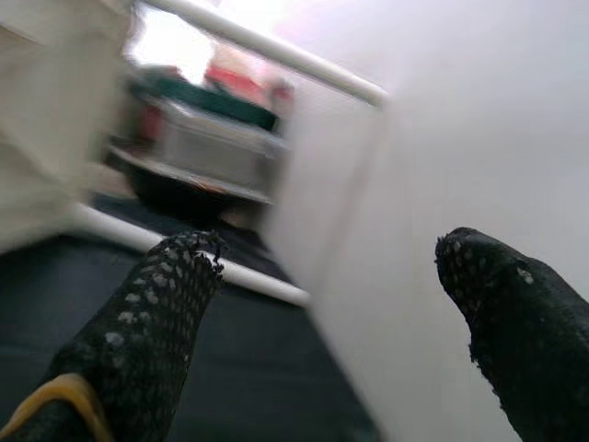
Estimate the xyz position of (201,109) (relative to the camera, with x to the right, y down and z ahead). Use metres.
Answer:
(-0.222, -0.249, 0.876)

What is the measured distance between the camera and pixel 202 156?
86.7 cm

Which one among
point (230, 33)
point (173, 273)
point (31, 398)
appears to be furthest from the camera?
point (230, 33)

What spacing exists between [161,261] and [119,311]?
0.01 meters

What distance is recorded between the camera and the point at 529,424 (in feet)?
0.23

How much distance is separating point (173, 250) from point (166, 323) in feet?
0.06

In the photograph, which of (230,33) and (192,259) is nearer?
(192,259)

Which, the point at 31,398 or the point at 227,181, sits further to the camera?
the point at 227,181

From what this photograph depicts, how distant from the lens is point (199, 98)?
0.88m

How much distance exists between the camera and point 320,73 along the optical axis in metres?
0.59

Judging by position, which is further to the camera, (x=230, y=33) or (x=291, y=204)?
(x=291, y=204)

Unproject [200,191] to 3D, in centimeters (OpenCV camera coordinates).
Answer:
(-23.0, -5.8, 89.9)

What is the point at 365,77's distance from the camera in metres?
0.65

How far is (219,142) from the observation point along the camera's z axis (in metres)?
0.87

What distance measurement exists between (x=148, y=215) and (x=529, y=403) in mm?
815

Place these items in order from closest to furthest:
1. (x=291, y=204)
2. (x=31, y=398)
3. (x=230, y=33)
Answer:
(x=31, y=398) < (x=230, y=33) < (x=291, y=204)

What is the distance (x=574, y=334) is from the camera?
6.2cm

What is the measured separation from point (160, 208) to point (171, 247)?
2.771ft

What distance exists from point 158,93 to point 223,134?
0.20 metres

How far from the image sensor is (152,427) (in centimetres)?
6.3

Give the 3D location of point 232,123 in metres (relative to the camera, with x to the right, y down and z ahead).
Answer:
(-0.149, -0.214, 0.875)

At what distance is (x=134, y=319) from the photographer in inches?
2.50

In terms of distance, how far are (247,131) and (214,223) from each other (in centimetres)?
23.4
